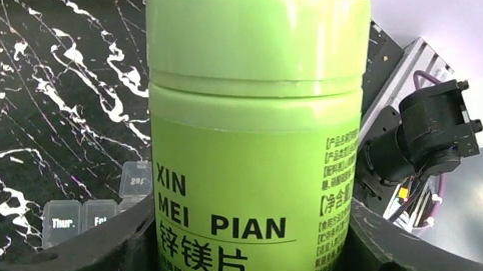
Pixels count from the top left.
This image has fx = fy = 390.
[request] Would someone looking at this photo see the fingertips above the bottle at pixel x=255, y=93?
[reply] no
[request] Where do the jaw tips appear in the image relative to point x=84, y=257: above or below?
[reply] above
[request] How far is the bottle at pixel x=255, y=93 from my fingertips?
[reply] 3.4 in
